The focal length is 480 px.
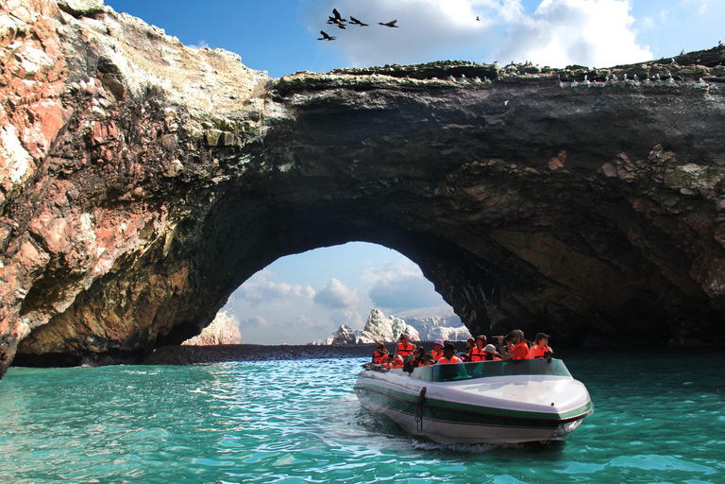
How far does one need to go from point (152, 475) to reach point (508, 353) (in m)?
5.37

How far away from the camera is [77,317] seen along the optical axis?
18141 mm

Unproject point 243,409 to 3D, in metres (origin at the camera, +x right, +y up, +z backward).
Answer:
(-2.58, -3.62, -10.32)

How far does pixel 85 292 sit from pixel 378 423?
13448 mm

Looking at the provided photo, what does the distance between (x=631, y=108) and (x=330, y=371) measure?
14.9m

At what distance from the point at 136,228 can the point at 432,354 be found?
10.8 m

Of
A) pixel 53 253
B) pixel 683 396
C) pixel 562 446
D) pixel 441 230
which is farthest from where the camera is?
pixel 441 230

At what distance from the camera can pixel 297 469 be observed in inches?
240

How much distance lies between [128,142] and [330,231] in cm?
1144

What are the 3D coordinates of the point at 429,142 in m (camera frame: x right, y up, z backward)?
(2.54, 3.75, -17.98)

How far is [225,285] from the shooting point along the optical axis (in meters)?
23.3

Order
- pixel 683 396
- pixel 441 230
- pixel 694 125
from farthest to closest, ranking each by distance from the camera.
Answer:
1. pixel 441 230
2. pixel 694 125
3. pixel 683 396

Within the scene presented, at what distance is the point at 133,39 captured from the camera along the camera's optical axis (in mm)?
16047

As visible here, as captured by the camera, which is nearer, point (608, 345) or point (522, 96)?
point (522, 96)

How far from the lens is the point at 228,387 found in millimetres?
14062

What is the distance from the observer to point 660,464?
579 cm

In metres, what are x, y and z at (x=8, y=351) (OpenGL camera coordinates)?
(-9.48, -2.92, -12.81)

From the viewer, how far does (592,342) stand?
2466cm

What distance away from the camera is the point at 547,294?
22.3 m

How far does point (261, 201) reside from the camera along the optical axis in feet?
63.4

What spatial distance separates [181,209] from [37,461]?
11278 mm

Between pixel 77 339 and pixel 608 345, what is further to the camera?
pixel 608 345
